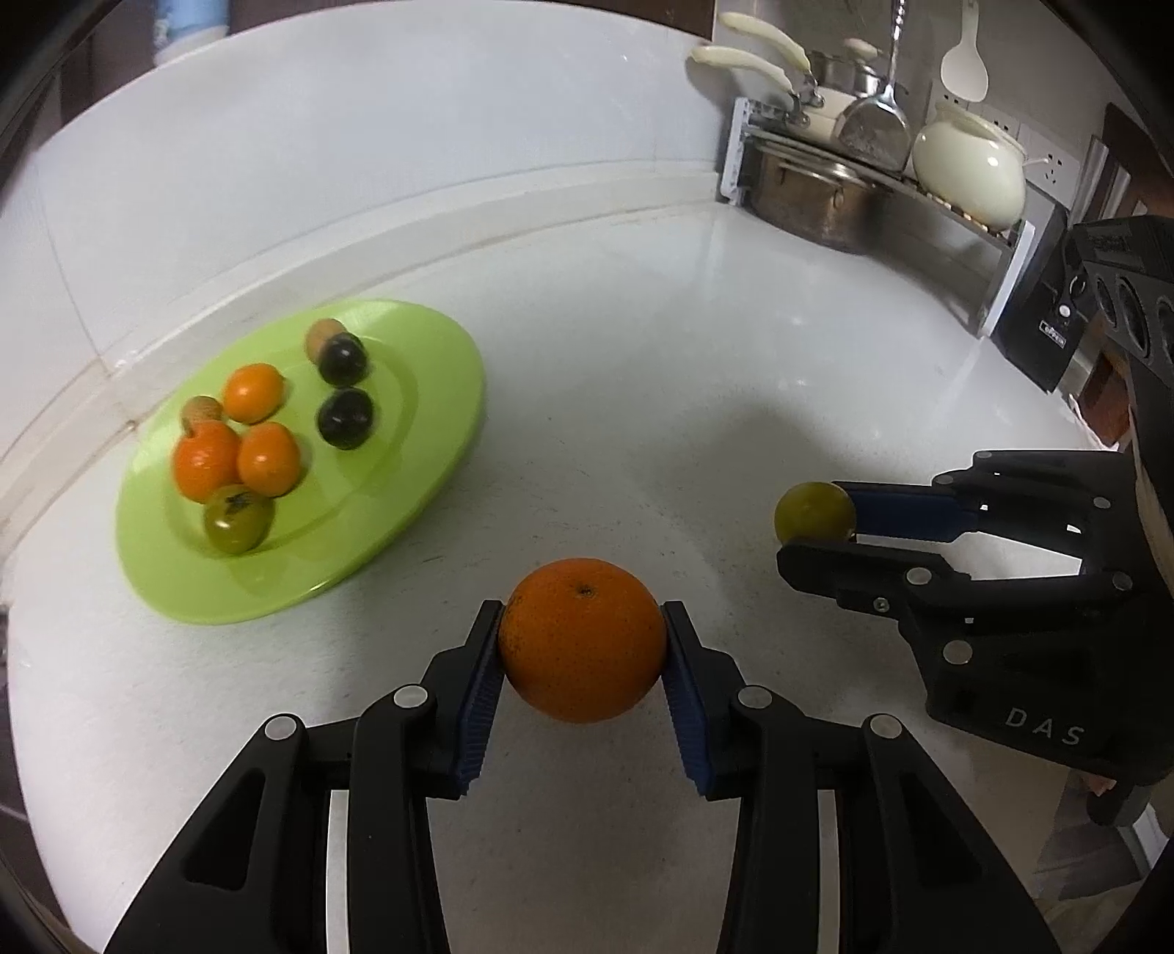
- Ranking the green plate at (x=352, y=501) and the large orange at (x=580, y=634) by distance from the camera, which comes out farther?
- the green plate
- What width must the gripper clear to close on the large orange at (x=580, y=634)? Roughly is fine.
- 4 cm
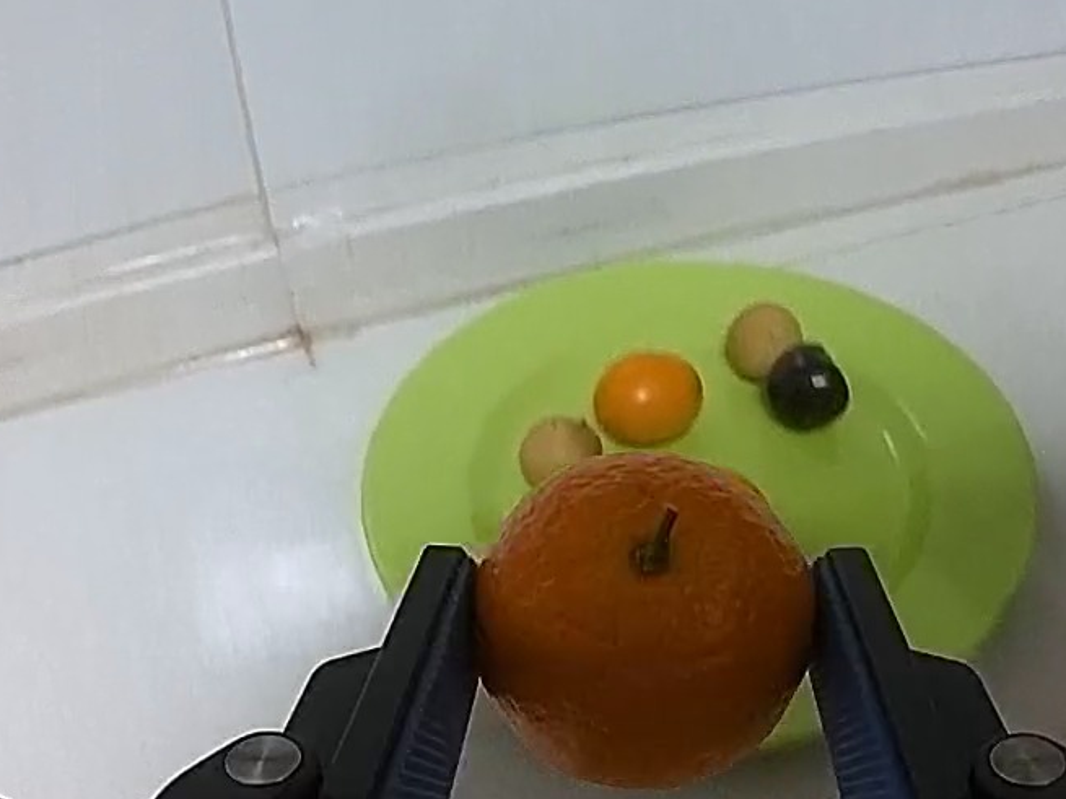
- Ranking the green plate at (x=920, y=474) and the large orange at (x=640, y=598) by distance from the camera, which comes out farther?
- the green plate
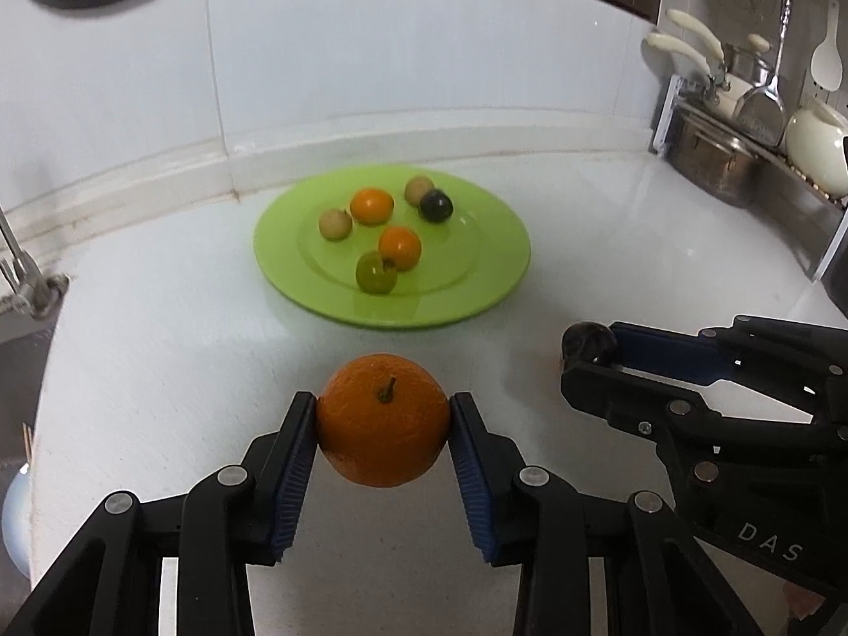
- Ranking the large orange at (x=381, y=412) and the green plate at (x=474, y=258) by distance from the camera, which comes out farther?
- the green plate
